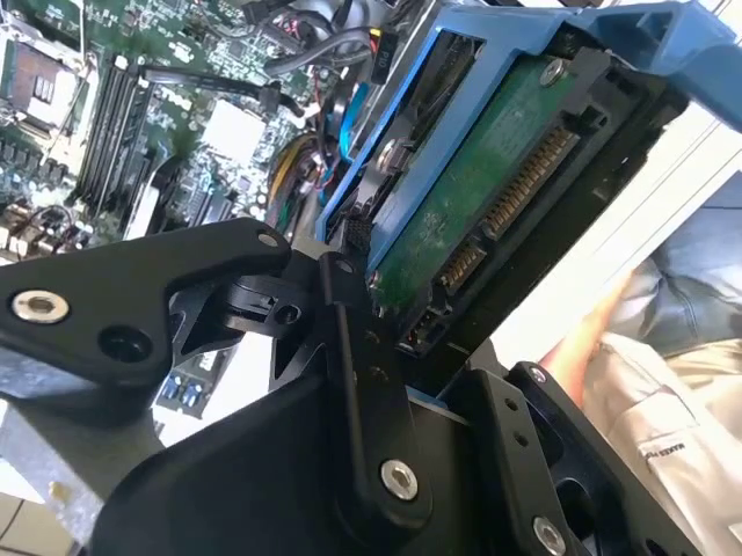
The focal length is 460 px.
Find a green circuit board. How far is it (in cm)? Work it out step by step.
Position in the image: (499, 141)
Edge pixels: (386, 310), (539, 83)
Apparent size = √((539 − 386)² + (310 − 83)²) = 274 px
Real size ≈ 6.3 cm
Depth = focal length × real size ÷ apparent size = 460 × 6.3 ÷ 274 = 10.6 cm
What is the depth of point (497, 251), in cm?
9.6
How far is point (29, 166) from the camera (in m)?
0.423
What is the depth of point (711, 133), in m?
0.436
